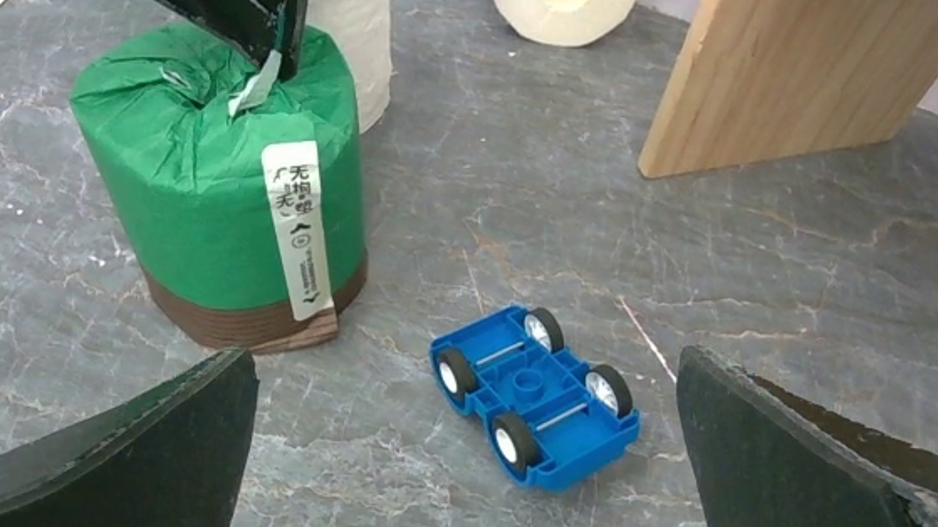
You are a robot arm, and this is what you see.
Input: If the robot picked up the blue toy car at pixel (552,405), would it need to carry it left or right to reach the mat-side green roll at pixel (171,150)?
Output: Left
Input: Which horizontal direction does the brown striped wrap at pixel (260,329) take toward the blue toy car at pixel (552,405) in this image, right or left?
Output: Right
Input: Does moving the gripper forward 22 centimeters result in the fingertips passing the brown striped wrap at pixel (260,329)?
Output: Yes
